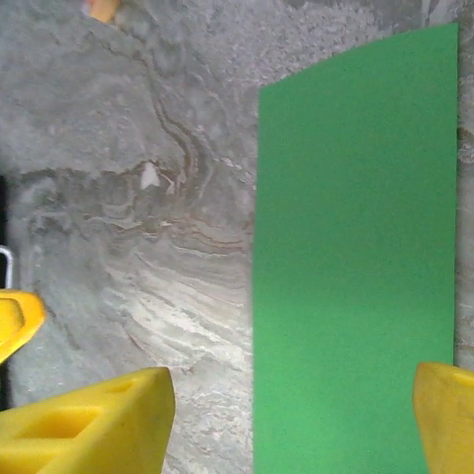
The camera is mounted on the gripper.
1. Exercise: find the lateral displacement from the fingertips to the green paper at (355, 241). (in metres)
right: 0.026m
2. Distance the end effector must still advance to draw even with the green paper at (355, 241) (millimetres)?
about 76mm
